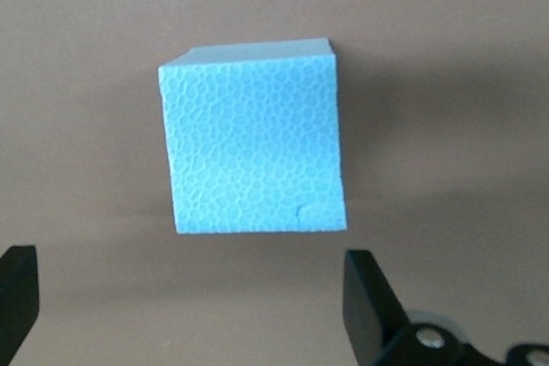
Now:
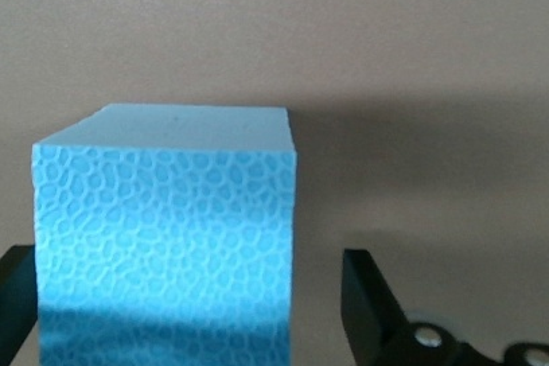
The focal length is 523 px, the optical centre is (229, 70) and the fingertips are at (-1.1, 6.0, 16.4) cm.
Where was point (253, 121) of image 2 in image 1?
[304, 47]
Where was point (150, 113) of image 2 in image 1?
[228, 49]
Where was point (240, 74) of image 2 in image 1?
[290, 15]
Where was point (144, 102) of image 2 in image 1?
[220, 44]
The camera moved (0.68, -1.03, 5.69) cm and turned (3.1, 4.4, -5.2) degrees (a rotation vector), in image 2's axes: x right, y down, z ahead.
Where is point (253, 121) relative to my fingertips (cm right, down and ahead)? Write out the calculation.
Match in image 1: (304, 47)
Lens distortion: small
With the camera's turn undone = (304, 47) rotated by (-3.1, -4.4, 5.2) degrees = (264, 80)
Disparity in y = 80 - 121 = -41 px
Pixels from centre = 80 - 70 = 10 px
Depth = (focal length * move down - pixels from centre * move ahead) / disparity = (523 * (-1.03) - 10 * 5.69) / (-41) = (-538.69 - 56.9) / (-41) = -595.59 / (-41) = 14.5 cm
Right of the camera = (x - centre x) * depth / focal length = (253 - 229) * 14.5 / 523 = 0.7 cm
Down from the camera = (y - centre y) * depth / focal length = (121 - 70) * 14.5 / 523 = 1.4 cm
From the fingertips = (right, down, depth) - fingertips = (0.7, 1.4, 14.5) - (-1.1, 6.0, 16.4) = (1.8, -4.6, -1.9) cm
Would the fingertips close on that exact spot? no
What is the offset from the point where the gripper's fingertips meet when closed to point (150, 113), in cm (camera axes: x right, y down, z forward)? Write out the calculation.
Match in image 1: (228, 49)
Lens distortion: small
With the camera's turn undone = (228, 49) rotated by (-3.1, -4.4, 5.2) degrees = (188, 75)
Disparity in x = 188 - 150 = 38 px
Pixels from centre = 188 - 229 = -41 px
Depth = (focal length * move right - pixels from centre * move ahead) / disparity = (523 * 0.68 - (-41) * 5.69) / 38 = (355.64 - (-233.29)) / 38 = 588.93 / 38 = 15.5 cm
Right of the camera = (x - centre x) * depth / focal length = (150 - 229) * 15.5 / 523 = -2.3 cm
Down from the camera = (y - centre y) * depth / focal length = (113 - 70) * 15.5 / 523 = 1.3 cm
From the fingertips = (right, down, depth) - fingertips = (-2.3, 1.3, 15.5) - (-1.1, 6.0, 16.4) = (-1.2, -4.7, -0.9) cm
Would the fingertips close on that exact spot? no
